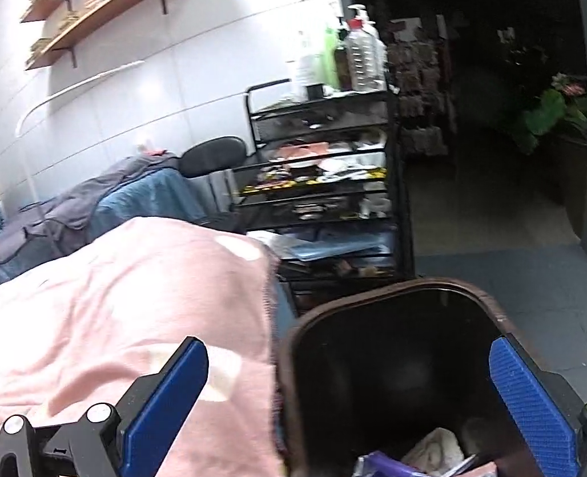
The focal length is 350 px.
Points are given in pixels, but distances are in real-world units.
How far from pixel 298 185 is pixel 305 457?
1.840ft

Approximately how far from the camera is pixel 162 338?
0.893 feet

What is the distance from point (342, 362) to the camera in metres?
0.371

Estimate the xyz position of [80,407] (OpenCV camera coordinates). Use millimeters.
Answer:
(-175, 130, 218)

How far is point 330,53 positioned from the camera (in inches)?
32.72

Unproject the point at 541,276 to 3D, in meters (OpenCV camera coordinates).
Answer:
(1.028, 0.161, 1.202)

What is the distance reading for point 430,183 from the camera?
8.188ft

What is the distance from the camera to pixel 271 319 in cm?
39.3

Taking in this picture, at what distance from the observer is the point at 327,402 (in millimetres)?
352

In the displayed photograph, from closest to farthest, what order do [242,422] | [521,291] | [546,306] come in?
[242,422]
[546,306]
[521,291]

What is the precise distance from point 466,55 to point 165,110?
8.699ft

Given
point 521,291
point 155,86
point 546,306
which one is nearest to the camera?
point 546,306

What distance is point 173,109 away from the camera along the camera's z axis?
1.431 meters

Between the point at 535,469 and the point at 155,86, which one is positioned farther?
the point at 155,86

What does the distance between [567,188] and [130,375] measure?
2.257 metres

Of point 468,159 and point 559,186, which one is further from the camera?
point 468,159

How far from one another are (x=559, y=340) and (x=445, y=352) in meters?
0.894

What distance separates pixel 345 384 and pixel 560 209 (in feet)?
6.652

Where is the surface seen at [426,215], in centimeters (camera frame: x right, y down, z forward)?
(79.0, -13.8, 199.7)

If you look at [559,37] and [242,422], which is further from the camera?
[559,37]

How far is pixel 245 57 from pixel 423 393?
1.283m

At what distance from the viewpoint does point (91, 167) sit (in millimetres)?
1745

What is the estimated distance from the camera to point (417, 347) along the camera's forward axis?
0.375 meters
